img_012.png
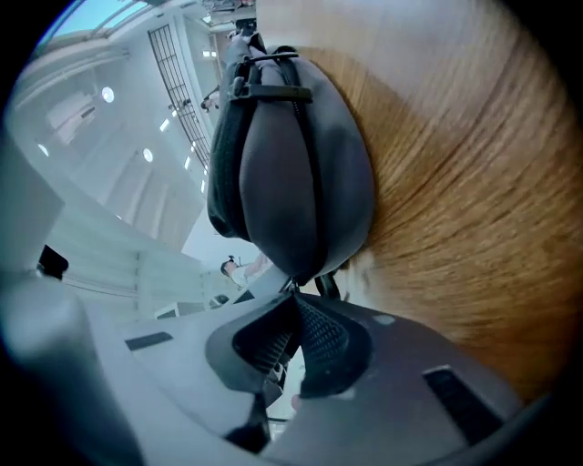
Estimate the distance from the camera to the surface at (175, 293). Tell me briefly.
6.3 ft, roughly.
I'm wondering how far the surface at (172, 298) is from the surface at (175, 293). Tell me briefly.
About 0.4 ft, straight-line.
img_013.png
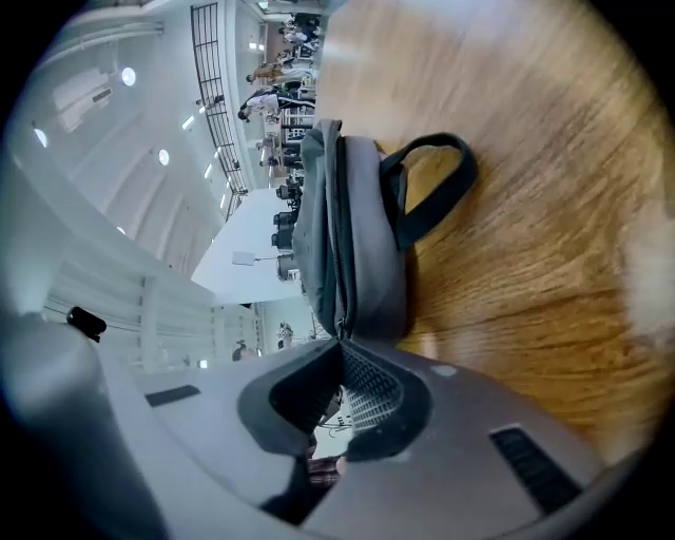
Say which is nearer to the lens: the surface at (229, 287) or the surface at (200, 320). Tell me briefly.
The surface at (200, 320), by the look of it.
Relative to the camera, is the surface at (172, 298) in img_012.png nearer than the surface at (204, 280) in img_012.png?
Yep
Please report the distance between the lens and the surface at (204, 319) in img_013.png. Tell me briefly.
Maybe 8.0 ft.
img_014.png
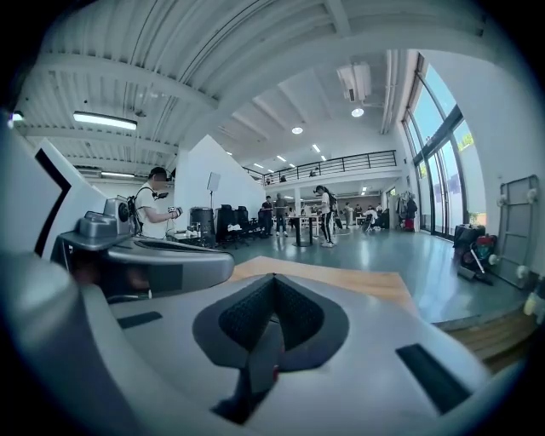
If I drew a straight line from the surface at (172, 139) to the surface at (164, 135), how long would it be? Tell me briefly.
It comes to 0.6 ft.
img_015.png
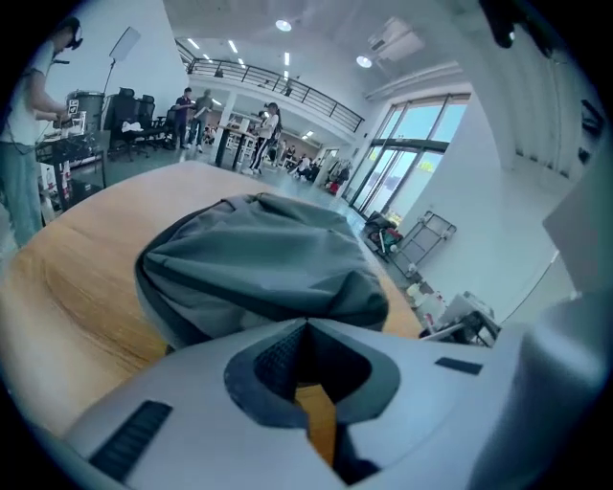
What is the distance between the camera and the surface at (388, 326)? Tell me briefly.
The surface at (388, 326) sits about 1.0 ft away.
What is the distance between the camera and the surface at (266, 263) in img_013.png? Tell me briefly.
Close to 11.4 ft.
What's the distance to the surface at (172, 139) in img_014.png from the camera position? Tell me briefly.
That's 7.2 ft.
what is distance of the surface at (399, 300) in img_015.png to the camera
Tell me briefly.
It's 1.3 ft away.
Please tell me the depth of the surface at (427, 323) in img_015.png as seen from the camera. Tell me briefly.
About 4.8 ft.
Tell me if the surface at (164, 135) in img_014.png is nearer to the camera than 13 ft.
Yep
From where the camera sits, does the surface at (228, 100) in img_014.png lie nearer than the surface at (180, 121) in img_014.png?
Yep
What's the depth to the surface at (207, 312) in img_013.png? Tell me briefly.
Close to 8.5 ft.
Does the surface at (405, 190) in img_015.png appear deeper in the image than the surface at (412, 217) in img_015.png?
Yep
